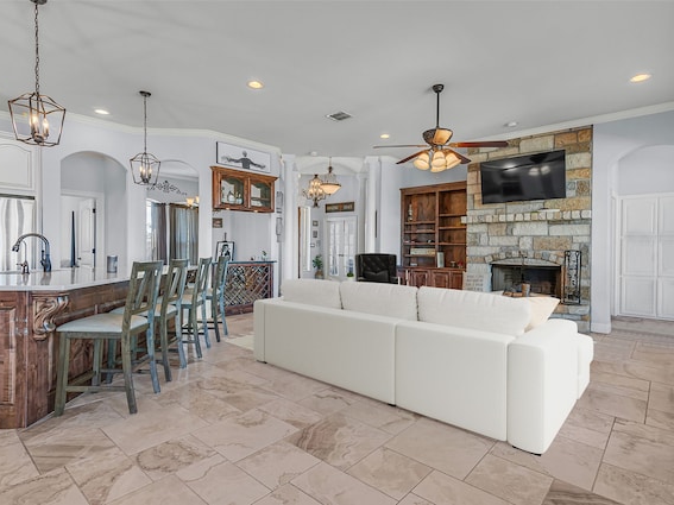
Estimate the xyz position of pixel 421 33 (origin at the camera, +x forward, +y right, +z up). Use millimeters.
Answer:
(2980, 681, 1756)

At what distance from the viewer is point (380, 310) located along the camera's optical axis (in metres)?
2.78

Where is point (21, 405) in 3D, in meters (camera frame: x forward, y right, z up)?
(2.39, -1.94, -0.95)

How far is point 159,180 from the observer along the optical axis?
8.12 m

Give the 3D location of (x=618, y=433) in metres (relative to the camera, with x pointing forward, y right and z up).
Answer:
(2.24, 1.74, -1.11)

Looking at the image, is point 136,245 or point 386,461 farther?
point 136,245

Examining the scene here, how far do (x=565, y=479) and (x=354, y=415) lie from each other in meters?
1.23

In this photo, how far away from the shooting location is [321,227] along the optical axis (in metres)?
10.2

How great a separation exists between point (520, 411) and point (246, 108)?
14.3 ft

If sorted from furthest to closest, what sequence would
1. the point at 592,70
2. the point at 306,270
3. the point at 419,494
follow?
the point at 306,270
the point at 592,70
the point at 419,494

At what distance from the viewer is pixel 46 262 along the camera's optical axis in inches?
134

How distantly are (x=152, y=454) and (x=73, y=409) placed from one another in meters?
0.99

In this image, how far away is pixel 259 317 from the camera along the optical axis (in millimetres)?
3543

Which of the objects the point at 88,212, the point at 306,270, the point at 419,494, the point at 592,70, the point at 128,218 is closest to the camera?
the point at 419,494

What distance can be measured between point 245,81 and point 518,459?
3.99m

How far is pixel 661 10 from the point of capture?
261cm

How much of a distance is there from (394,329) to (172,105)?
3923mm

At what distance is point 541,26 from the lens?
2845 mm

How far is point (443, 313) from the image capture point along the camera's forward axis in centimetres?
245

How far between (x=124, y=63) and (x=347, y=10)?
2.25m

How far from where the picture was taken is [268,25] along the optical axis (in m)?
2.92

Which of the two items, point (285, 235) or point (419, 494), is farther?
point (285, 235)

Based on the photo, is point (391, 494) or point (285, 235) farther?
point (285, 235)
